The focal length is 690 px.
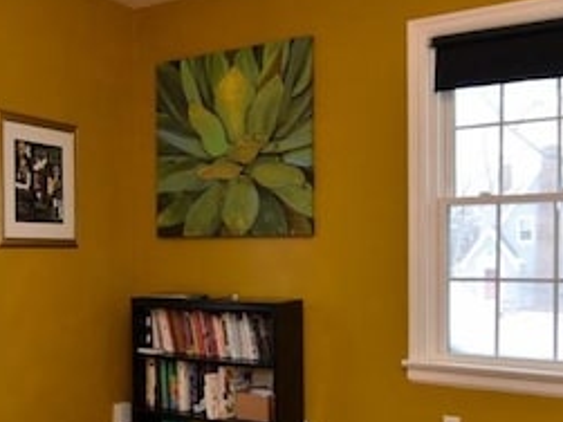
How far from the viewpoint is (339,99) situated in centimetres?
336

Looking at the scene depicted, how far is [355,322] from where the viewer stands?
3.26m

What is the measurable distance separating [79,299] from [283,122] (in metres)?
1.40

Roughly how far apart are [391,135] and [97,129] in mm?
1582

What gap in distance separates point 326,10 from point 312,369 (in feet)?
5.70

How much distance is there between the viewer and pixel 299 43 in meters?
3.45

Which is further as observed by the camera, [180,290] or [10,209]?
[180,290]

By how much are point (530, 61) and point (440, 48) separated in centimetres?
39

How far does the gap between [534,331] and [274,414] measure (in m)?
1.20

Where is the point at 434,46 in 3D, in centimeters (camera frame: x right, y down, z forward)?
(66, -71, 315)

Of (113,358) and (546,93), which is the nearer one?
(546,93)

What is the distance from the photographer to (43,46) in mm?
3419

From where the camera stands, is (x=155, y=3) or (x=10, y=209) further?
(x=155, y=3)

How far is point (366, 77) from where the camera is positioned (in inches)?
130

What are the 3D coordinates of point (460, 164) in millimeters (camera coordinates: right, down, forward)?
(789, -195, 3138)

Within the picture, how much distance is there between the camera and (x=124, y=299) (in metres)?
3.83

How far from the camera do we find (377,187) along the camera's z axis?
324 centimetres

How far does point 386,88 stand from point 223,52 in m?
0.94

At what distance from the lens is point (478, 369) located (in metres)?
2.93

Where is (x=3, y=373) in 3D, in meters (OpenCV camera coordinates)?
(-1.29, 0.75, 3.07)

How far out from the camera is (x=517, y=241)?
299cm
